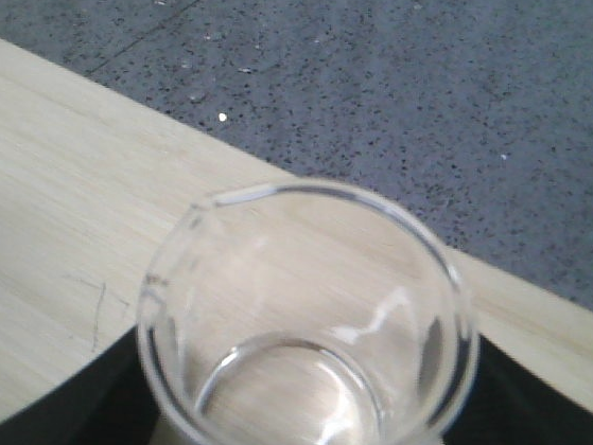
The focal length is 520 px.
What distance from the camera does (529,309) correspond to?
148 mm

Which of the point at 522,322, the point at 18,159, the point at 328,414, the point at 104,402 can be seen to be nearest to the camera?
the point at 104,402

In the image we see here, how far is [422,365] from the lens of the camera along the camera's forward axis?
9.8 cm

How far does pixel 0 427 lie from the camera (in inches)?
2.91

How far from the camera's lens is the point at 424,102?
0.785 ft

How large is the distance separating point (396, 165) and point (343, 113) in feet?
0.121

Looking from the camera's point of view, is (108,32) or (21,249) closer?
(21,249)

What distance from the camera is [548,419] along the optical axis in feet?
0.247

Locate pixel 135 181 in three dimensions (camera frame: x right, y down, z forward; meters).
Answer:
(-0.052, -0.013, 0.168)

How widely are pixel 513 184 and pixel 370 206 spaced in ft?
0.464

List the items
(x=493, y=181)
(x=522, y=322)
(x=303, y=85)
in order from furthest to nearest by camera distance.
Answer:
1. (x=303, y=85)
2. (x=493, y=181)
3. (x=522, y=322)

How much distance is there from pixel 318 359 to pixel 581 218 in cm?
12.8

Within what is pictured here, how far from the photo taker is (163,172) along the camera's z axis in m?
0.172

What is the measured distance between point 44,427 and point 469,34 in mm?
278

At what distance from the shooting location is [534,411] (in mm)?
77

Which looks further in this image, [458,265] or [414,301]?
[458,265]

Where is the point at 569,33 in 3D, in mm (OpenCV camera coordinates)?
(153, -107, 291)

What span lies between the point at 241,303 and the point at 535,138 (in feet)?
0.525

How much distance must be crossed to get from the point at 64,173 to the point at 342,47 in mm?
155

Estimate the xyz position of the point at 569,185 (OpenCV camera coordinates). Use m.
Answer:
(0.111, -0.015, 0.210)

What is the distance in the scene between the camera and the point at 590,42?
286 millimetres

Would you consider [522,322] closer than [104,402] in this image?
No

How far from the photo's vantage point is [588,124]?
238mm
